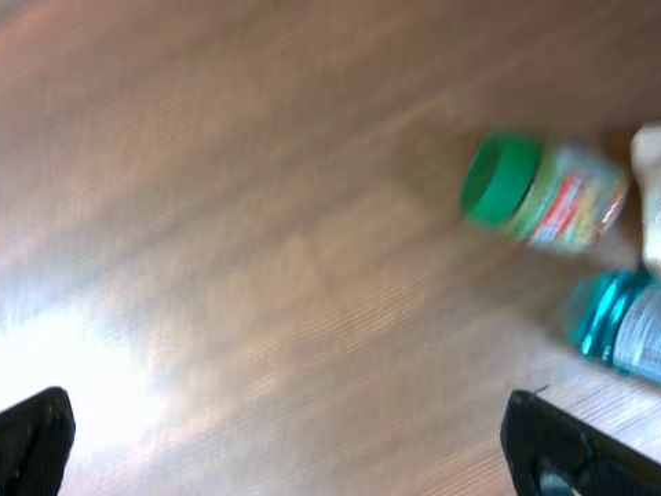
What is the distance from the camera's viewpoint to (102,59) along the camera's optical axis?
1.160 ft

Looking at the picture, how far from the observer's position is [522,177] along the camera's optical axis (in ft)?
0.985

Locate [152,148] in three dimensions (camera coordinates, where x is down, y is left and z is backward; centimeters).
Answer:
(-8.3, 14.7, -35.6)

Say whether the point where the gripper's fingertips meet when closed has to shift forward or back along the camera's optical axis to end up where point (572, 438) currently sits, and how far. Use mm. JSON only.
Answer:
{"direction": "back", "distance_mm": 18}

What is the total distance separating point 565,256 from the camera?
369 mm

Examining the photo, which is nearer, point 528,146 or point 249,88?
point 528,146

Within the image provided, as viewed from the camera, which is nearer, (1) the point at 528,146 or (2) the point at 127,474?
(1) the point at 528,146

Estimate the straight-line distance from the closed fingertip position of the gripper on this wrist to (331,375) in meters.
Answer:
0.277

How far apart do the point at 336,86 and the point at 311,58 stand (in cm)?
3.0

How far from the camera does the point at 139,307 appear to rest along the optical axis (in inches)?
14.03

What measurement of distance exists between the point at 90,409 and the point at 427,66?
1.297ft

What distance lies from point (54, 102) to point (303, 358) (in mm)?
298

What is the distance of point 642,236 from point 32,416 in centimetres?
42.1

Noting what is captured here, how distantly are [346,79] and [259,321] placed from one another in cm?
20.8

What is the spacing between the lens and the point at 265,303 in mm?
360

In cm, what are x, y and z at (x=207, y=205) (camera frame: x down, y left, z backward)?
(-3.4, 10.1, -35.8)

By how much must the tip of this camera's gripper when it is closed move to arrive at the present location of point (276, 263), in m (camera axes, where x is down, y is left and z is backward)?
(-0.022, 0.035, -0.266)

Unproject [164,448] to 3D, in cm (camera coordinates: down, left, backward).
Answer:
(16.7, 13.8, -35.8)

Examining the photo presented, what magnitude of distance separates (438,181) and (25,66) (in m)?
0.357

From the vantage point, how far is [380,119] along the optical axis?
36.3 centimetres

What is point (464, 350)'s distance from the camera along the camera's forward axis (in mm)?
367

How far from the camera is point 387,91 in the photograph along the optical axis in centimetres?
36.3

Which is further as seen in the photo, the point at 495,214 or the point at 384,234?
the point at 384,234

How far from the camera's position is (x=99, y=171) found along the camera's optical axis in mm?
354

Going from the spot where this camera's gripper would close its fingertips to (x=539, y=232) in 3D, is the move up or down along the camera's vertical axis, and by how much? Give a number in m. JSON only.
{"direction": "up", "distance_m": 0.045}
